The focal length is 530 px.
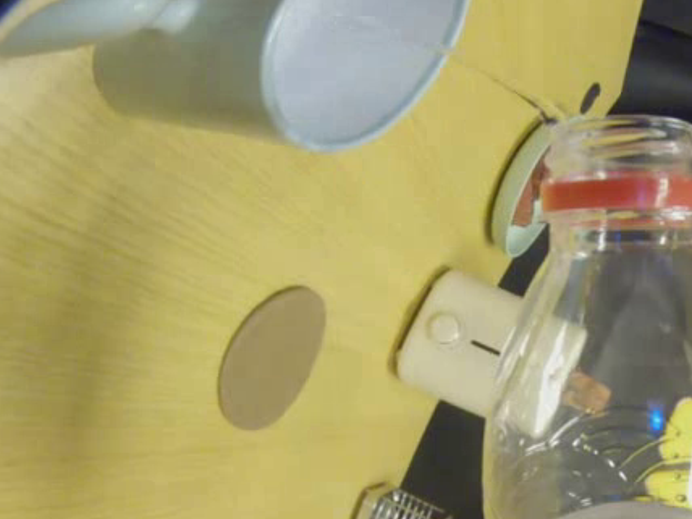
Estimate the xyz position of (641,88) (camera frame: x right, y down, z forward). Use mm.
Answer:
(505, -410, 876)

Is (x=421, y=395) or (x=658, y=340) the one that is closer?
(x=658, y=340)

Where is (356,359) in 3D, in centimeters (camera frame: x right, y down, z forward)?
(0.8, 9.4, 44.5)

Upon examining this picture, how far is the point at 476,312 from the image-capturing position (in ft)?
1.54

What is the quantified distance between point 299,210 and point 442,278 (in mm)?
225

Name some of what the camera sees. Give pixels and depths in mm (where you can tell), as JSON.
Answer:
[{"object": "clear plastic bottle", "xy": [634, 463]}, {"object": "round brown coaster", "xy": [272, 356], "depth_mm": 350}, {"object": "white cup", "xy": [298, 26]}, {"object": "pale wood-grain table", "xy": [71, 463]}]

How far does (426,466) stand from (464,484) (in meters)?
0.07

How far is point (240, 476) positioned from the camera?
0.35 metres

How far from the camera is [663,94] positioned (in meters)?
0.86

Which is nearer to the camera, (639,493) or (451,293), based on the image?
(639,493)

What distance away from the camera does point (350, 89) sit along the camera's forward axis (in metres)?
0.15

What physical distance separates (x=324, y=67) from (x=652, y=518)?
141 millimetres

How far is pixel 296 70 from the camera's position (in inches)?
5.07

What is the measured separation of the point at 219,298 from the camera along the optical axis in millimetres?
296

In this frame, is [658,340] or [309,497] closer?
[658,340]

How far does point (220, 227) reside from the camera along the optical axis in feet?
0.92

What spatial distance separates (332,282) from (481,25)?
0.24 m

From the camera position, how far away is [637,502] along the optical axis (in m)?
0.07
